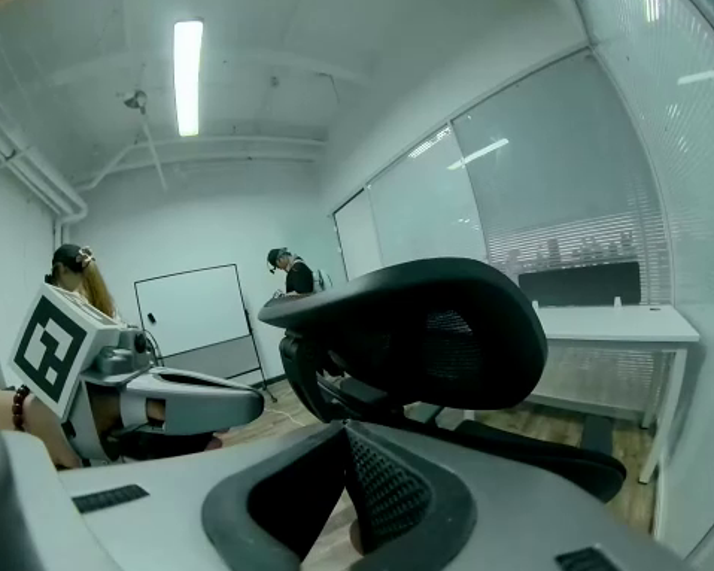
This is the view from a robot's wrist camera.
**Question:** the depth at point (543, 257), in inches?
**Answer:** approx. 52.5 in

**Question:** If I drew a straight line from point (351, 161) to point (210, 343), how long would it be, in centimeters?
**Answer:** approx. 292.8 cm

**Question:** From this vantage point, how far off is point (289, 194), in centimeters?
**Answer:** approx. 340.9 cm

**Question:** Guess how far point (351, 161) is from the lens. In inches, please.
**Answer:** approx. 113.9 in

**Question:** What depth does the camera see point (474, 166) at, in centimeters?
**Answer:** approx. 164.3 cm

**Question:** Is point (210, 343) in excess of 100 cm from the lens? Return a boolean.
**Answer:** true

